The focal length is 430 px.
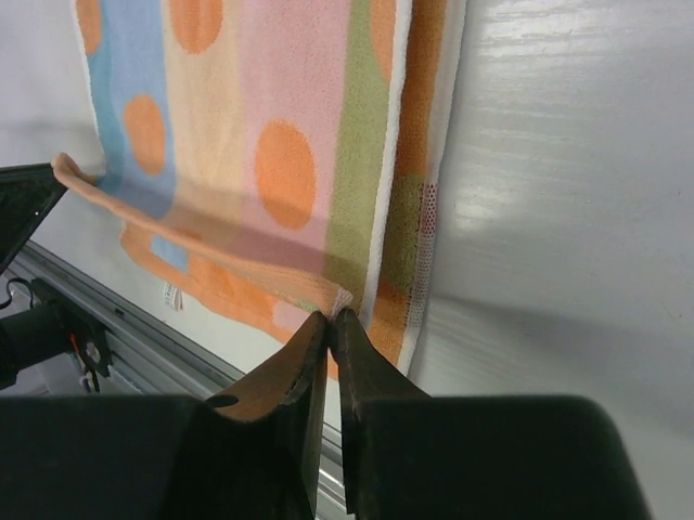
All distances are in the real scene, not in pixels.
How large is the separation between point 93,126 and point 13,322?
0.922ft

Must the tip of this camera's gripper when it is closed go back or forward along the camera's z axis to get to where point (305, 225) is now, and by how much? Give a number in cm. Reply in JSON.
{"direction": "forward", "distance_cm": 3.6}

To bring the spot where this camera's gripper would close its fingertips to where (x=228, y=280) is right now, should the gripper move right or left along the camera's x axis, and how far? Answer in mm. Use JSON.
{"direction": "left", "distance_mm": 62}

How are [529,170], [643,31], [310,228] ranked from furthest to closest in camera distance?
[310,228]
[529,170]
[643,31]

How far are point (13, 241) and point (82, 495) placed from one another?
1.029 ft

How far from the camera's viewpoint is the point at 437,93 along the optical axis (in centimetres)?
13.4

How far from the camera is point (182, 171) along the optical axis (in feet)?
0.78

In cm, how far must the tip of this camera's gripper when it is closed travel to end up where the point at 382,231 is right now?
3.7

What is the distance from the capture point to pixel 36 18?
31.8 centimetres

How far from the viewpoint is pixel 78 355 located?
0.50 m

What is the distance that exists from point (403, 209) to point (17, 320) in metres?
0.49

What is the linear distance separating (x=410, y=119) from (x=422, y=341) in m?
0.09

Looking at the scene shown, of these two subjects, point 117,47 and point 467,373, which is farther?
point 117,47

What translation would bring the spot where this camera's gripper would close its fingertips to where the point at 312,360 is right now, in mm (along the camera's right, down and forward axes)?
(-3, 3, -50)

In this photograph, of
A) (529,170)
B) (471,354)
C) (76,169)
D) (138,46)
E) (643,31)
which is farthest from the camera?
(76,169)

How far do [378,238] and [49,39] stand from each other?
1.056 feet

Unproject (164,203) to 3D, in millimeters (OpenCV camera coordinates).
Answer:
(-110, -36, 253)

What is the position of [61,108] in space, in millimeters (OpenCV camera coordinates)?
(-233, -125, 343)

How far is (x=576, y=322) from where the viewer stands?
129 mm

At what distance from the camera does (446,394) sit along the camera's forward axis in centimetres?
17.4

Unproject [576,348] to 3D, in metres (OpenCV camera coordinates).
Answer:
(0.070, 0.026, 0.132)

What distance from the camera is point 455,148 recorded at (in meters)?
0.14

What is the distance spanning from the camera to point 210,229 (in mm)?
225

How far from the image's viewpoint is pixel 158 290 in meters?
0.33

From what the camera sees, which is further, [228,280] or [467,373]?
[228,280]

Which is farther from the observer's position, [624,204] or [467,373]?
[467,373]

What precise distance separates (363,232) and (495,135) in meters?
0.06
